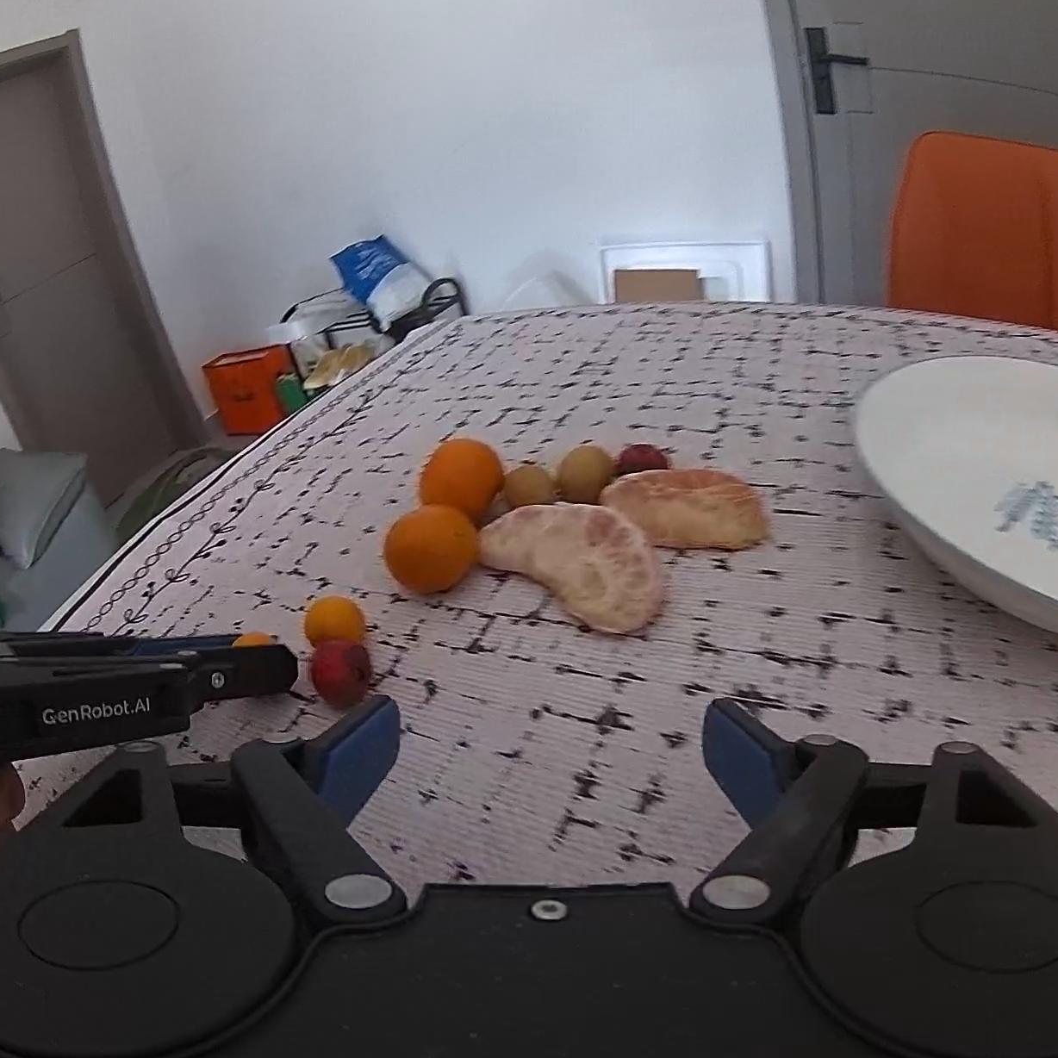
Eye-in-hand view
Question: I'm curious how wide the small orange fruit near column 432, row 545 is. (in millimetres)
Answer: 39 mm

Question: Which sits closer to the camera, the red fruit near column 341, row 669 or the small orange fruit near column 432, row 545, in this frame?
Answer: the red fruit

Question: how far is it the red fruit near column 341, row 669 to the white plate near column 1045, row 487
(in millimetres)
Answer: 317 mm

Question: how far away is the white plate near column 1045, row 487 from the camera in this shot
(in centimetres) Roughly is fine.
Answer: 24 cm

